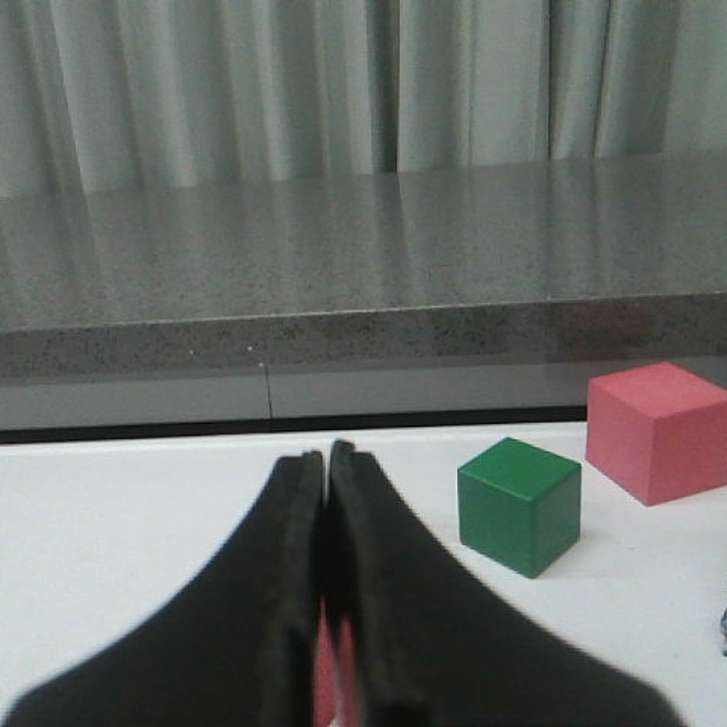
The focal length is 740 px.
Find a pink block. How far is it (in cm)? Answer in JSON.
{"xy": [661, 423], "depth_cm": 43.5}
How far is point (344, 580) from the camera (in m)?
0.091
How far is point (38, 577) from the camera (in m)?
0.443
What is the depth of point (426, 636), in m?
0.067
